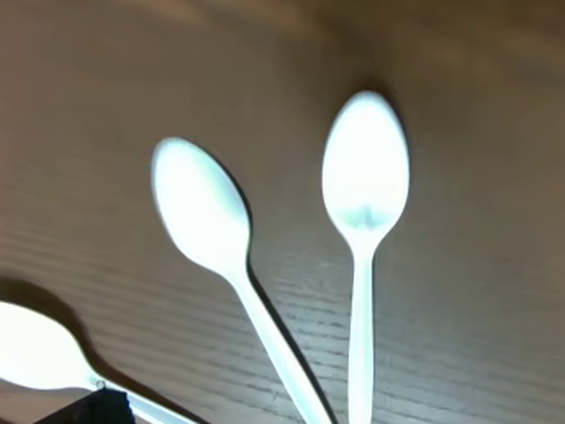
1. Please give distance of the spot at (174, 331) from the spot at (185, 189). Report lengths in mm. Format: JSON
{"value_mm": 69}
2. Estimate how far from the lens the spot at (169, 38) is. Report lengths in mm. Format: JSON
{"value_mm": 250}
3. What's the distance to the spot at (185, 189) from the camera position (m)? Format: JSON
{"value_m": 0.252}
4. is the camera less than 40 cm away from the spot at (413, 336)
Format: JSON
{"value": true}
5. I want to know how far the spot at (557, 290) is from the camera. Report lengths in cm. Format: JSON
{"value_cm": 22.8}
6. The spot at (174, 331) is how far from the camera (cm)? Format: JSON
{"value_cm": 26.4}
